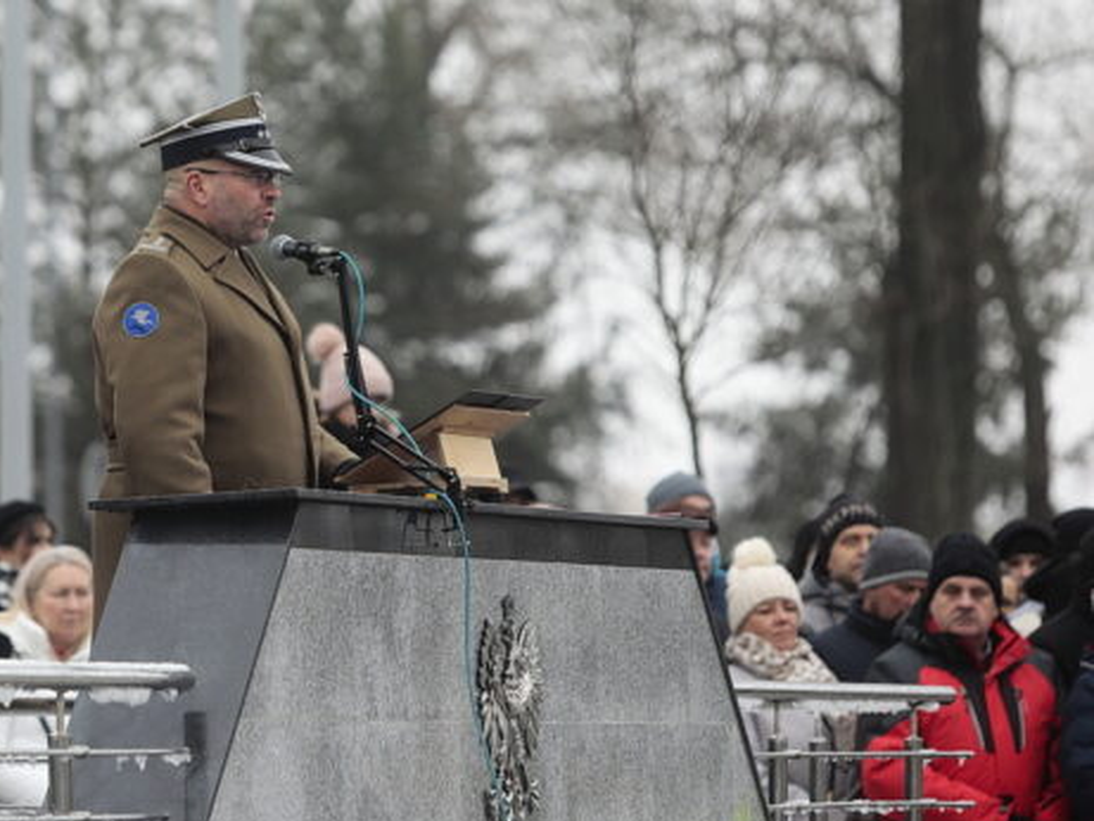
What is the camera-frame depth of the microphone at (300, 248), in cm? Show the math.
Edges: (270, 239), (338, 257)
Actual span across the view: about 17.5 cm
Span in the image = sqrt((338 - 270)^2 + (257 - 239)^2) = 70 px
Focal length: about 6100 px
Distance = focal length * actual span / span in the image = 6100 * 17.5 / 70 = 1525.0 cm
